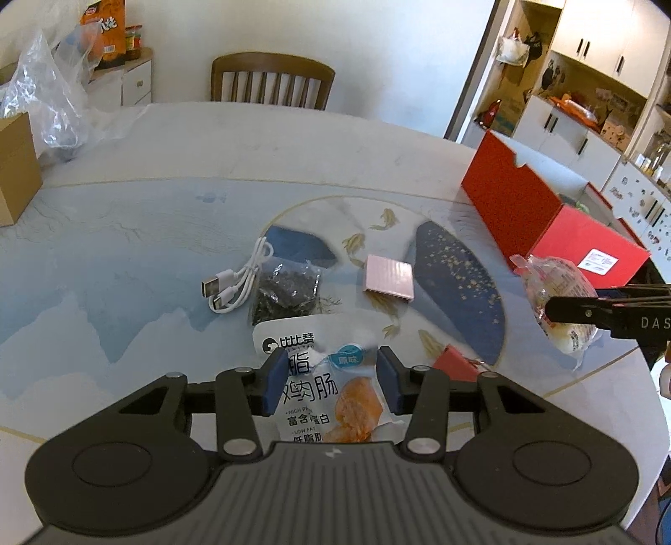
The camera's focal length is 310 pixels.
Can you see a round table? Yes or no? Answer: Yes.
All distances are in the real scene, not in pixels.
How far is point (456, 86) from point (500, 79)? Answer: Around 193.5 cm.
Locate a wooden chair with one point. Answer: (273, 82)
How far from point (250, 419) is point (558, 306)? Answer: The distance is about 19.8 cm.
